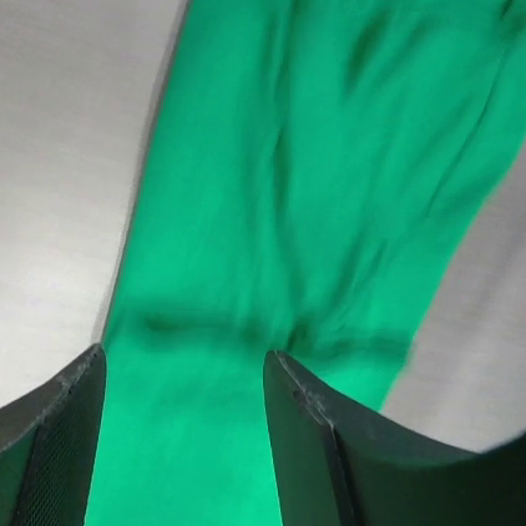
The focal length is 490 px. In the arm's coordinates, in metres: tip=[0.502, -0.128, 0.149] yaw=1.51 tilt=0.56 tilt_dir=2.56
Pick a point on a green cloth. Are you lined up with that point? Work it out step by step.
Green cloth: pixel (340, 129)
Going straight down, the gripper lands at: (117, 237)
Error right in the image ~ 0.125 m
Error up in the image ~ 0.055 m
Image right, in the arm's axes = (cos(yaw), sin(yaw)) = (cos(1.51), sin(1.51)) = (0.061, 0.998)
Image up, in the arm's axes = (-sin(yaw), cos(yaw)) = (-0.998, 0.061)
Move = error right * image right + error up * image up = 0.125 * (0.061, 0.998) + 0.055 * (-0.998, 0.061) = (-0.047, 0.128) m
Target = tip + move = (0.502, -0.128) + (-0.047, 0.128) = (0.455, 0.000) m
Length of the move = sqrt((-0.047)**2 + 0.128**2) = 0.136 m
Lined up (within 0.02 m)? 0.136 >= 0.02, so no
